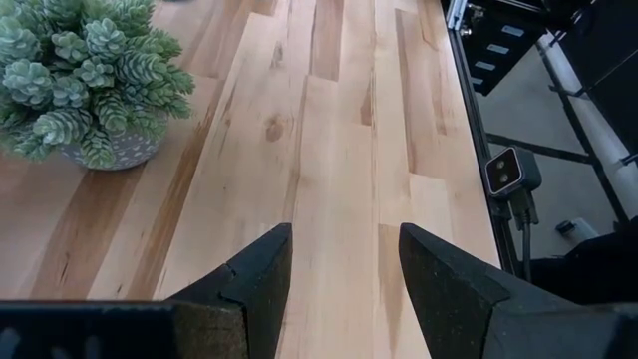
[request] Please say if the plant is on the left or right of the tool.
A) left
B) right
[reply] A) left
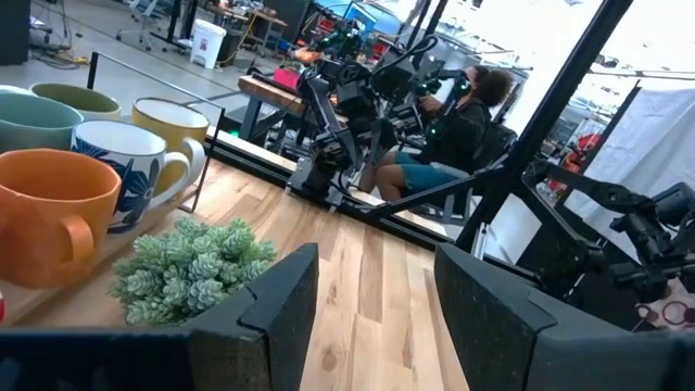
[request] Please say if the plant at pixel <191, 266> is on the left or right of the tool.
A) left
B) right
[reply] A) left
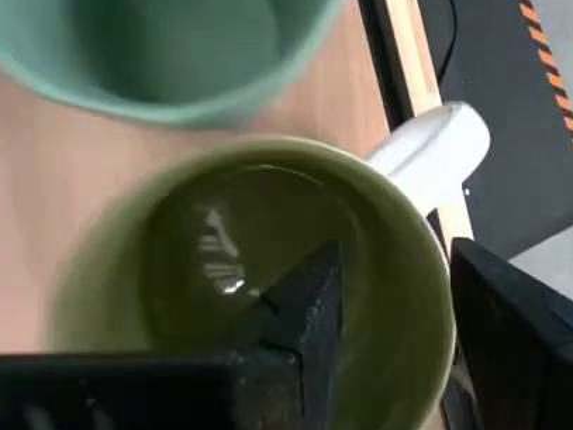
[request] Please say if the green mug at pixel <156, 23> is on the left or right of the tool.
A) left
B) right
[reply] A) left
